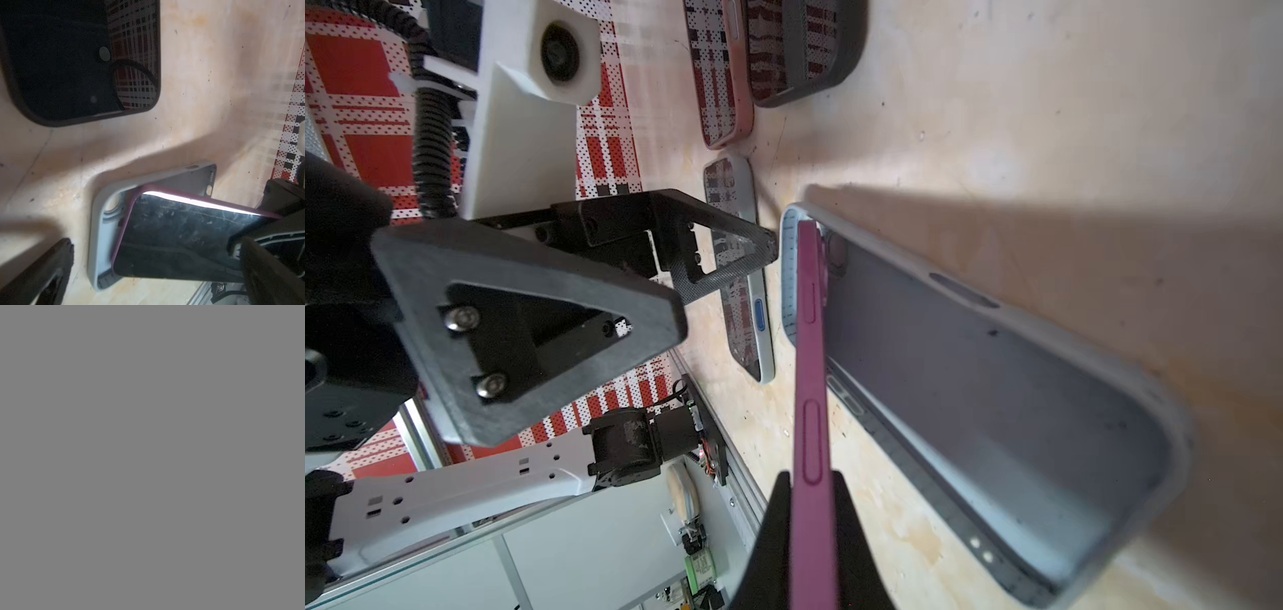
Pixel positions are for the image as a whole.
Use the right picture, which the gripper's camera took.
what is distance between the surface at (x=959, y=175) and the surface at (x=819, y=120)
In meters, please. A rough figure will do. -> Somewhere around 0.07 meters.
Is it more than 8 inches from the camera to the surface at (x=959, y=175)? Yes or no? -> No.
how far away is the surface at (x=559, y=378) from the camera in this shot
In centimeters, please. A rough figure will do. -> Roughly 11 centimeters.
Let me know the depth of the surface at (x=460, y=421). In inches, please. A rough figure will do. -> It's 4 inches away.
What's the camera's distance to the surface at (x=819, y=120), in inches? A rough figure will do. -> Depth: 6 inches.
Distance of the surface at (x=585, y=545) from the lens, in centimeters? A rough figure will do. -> Its depth is about 83 centimeters.
